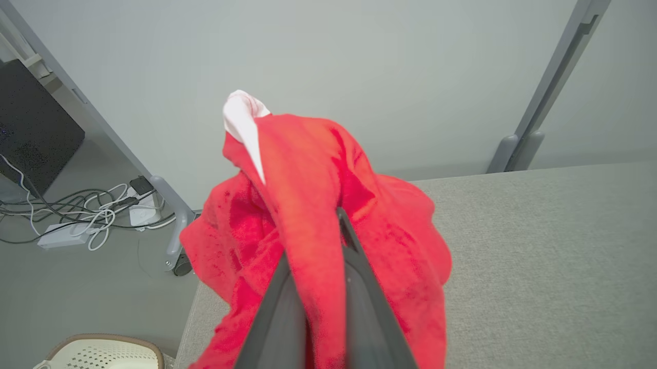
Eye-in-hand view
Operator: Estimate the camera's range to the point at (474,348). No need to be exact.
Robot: It's roughly 24 cm from the lens.
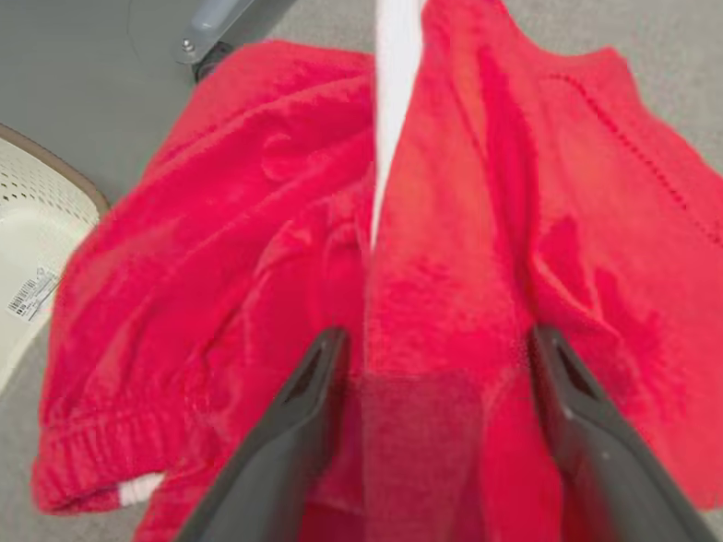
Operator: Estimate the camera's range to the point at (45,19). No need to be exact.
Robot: It's roughly 78 cm from the lens.
